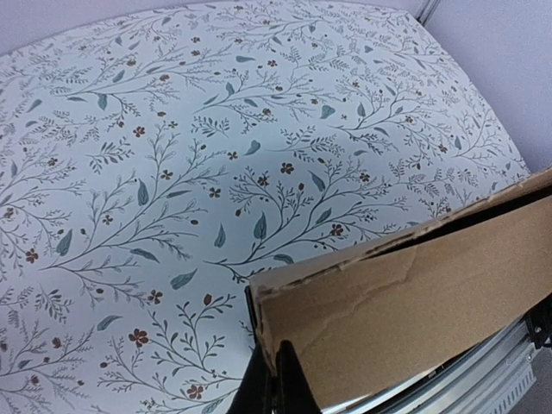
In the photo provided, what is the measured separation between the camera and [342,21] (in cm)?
54.4

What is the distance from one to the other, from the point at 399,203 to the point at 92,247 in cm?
38.0

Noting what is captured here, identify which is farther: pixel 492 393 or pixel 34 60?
pixel 34 60

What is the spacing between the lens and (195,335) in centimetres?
26.3

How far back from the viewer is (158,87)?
0.384 m

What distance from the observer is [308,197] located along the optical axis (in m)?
0.347

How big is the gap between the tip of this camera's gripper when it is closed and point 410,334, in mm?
81

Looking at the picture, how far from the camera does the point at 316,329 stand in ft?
0.412

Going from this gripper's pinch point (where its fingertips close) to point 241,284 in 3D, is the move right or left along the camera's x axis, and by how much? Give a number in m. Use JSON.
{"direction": "left", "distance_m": 0.033}

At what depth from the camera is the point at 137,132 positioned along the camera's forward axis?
0.347m

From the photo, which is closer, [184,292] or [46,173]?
[184,292]

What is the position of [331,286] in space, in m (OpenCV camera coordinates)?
(0.027, 0.039, 0.132)

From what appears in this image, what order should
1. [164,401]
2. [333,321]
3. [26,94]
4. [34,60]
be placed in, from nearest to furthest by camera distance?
[333,321]
[164,401]
[26,94]
[34,60]

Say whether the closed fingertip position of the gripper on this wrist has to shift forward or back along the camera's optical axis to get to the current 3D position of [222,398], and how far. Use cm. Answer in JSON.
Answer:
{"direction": "back", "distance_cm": 3.2}

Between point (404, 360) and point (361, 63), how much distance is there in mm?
502

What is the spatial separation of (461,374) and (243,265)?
0.312 metres

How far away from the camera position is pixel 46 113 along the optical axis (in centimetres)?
33.8

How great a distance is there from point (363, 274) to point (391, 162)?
0.985 feet

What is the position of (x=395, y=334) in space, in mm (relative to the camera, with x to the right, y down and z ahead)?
(61, 66, 129)

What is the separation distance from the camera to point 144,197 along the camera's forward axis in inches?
12.36

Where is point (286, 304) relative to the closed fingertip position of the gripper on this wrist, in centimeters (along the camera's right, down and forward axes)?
(0.6, -0.8, 3.2)

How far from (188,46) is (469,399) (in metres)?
0.674

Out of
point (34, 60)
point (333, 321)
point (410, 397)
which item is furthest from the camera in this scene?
point (34, 60)

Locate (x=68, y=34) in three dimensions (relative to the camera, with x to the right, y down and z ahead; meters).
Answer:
(-0.403, -0.330, 0.416)

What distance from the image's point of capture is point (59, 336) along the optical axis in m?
0.232

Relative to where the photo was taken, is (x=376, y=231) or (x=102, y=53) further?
(x=102, y=53)

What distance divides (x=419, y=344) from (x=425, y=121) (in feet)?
1.404
